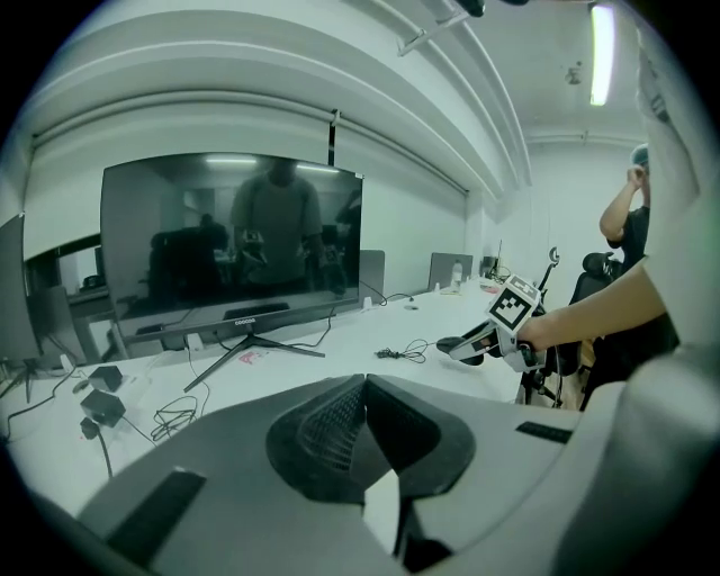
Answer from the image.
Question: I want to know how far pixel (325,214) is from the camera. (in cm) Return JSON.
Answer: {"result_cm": 38.8}

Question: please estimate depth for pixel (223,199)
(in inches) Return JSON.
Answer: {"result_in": 10.0}

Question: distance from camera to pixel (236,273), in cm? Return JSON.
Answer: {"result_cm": 30.6}

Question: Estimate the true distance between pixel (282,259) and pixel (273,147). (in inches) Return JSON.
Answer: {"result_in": 26.1}

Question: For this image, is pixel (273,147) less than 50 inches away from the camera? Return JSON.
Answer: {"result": true}

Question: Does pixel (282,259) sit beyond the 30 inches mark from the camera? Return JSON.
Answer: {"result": false}

